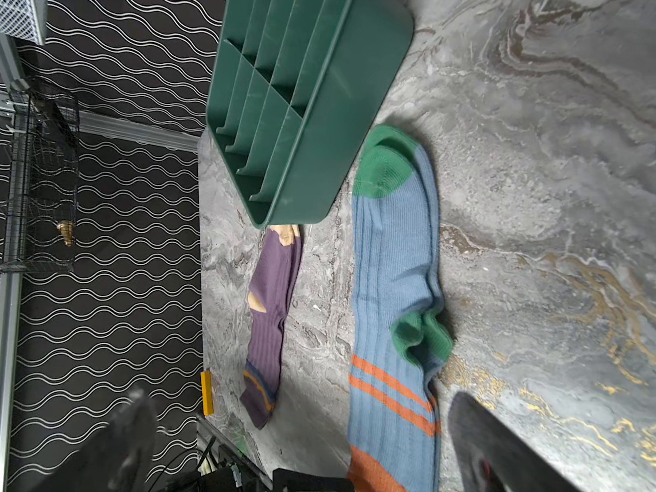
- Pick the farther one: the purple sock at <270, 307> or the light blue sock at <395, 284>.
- The purple sock.
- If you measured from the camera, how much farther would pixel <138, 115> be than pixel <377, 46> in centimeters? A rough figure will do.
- 50 centimeters.
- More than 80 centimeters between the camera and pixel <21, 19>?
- No.
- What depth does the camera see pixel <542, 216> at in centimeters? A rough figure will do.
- 19 centimeters.
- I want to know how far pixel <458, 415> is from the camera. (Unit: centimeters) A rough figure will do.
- 10 centimeters.
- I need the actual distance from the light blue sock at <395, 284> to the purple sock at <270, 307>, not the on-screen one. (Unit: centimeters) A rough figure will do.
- 24 centimeters.
